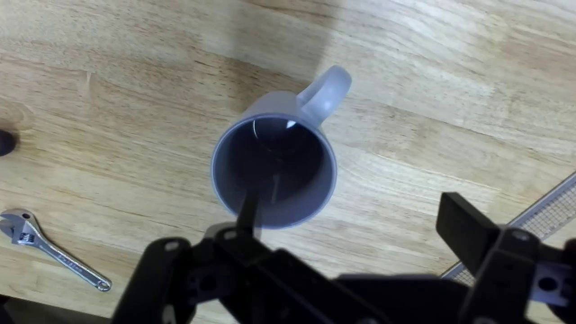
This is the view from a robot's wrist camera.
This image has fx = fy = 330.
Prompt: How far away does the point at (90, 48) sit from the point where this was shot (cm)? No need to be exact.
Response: 31 cm.

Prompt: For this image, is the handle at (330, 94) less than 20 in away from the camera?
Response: Yes.

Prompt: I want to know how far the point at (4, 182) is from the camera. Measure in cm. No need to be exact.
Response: 37 cm.

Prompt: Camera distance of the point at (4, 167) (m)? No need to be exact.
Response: 0.36 m.

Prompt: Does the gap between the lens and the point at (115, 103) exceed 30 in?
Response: No.

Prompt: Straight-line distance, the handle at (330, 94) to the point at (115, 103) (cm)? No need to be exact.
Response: 23 cm.

